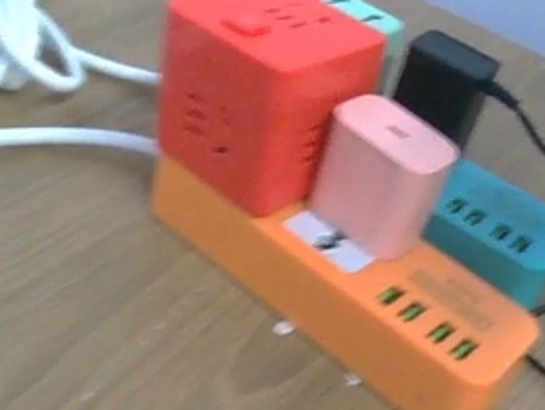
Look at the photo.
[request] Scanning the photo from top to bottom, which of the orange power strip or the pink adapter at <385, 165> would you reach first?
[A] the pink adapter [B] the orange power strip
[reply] A
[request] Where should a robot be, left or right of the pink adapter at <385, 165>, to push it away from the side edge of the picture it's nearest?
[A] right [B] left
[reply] A
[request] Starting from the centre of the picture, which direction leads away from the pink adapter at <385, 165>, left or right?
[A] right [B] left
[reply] B
